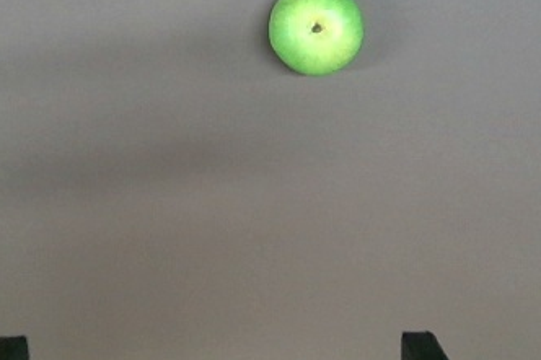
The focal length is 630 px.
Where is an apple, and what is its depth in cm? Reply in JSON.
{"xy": [313, 20], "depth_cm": 51.3}
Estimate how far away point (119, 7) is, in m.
0.58
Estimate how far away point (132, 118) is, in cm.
60.9
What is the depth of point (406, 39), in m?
0.58
